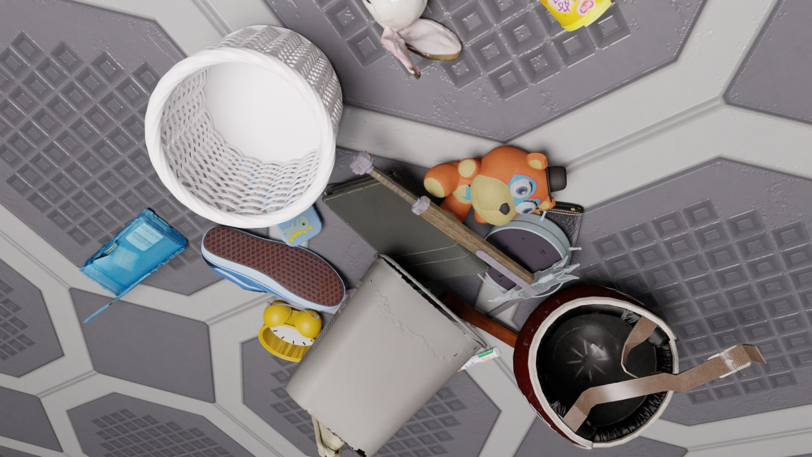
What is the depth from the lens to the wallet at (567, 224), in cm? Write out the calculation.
Edges: (572, 203), (572, 247)
Physical span across the line of sight ≈ 6.4 cm
Span in pixels = 247 - 203 = 44 px
Focal length ≈ 580 px
Depth = focal length × physical span / span in pixels = 580 × 6.4 / 44 = 84.4 cm
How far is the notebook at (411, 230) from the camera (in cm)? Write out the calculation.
Edges: (337, 184), (456, 277)
Physical span across the line of sight ≈ 21.6 cm
Span in pixels = √((456 - 337)² + (277 - 184)²) = 151 px
Depth = focal length × physical span / span in pixels = 580 × 21.6 / 151 = 83.0 cm
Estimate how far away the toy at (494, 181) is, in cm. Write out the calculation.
Edges: (440, 206), (565, 169)
Physical span across the line of sight ≈ 16.8 cm
Span in pixels = √((565 - 440)² + (206 - 169)²) = 130 px
Depth = focal length × physical span / span in pixels = 580 × 16.8 / 130 = 75.0 cm
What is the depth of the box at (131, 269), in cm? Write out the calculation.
Edges: (83, 321), (187, 242)
Physical span across the line of sight ≈ 22.2 cm
Span in pixels = √((187 - 83)² + (321 - 242)²) = 131 px
Depth = focal length × physical span / span in pixels = 580 × 22.2 / 131 = 98.3 cm
